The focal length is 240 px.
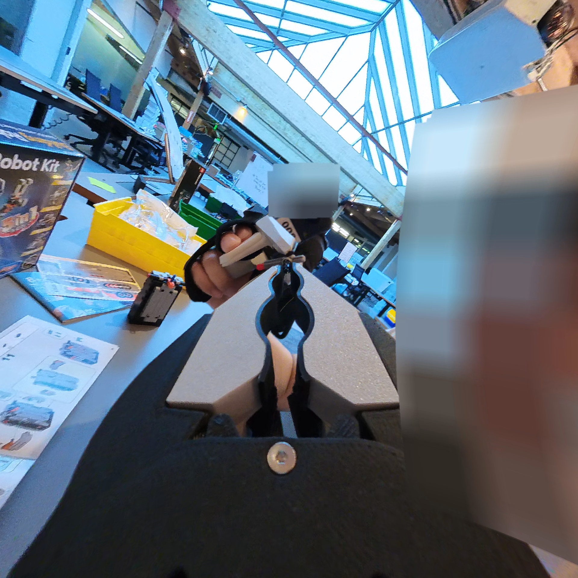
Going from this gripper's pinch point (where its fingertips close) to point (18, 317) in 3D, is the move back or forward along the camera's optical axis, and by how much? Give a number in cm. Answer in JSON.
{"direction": "forward", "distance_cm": 19.5}

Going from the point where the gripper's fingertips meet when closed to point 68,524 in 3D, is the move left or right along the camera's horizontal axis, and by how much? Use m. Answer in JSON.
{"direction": "left", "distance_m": 0.040}

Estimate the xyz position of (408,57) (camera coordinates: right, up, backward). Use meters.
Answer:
(2.269, 4.399, -4.610)

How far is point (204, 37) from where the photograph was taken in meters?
4.870

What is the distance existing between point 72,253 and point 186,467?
2.184 ft

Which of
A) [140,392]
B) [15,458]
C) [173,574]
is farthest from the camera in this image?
[15,458]

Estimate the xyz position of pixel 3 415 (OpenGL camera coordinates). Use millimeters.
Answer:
(-292, -129, -248)

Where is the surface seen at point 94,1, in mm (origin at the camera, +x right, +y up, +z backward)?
(-3746, 5550, -4674)

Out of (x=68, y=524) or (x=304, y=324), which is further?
(x=304, y=324)

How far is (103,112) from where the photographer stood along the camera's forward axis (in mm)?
3526

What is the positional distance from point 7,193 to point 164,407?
0.416m

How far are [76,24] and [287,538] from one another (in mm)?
7718

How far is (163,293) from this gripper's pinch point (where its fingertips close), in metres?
0.380

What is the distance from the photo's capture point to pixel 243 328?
0.290 ft

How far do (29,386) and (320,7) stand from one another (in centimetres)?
757.4

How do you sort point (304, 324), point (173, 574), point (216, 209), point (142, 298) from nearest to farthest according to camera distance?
point (173, 574)
point (304, 324)
point (142, 298)
point (216, 209)

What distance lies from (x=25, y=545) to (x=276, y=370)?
0.974ft

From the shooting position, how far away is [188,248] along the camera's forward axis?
751 mm

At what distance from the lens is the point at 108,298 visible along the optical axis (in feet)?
1.573

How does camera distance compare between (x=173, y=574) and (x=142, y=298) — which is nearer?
(x=173, y=574)

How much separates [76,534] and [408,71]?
22.671ft

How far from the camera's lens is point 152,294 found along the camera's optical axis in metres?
0.442

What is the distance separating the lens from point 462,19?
5.943 ft

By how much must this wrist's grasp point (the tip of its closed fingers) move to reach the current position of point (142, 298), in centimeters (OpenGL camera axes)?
(-26.8, -3.2, -29.3)

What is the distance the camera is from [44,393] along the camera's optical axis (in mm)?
286

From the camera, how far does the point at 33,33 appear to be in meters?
4.053

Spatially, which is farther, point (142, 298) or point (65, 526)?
point (142, 298)
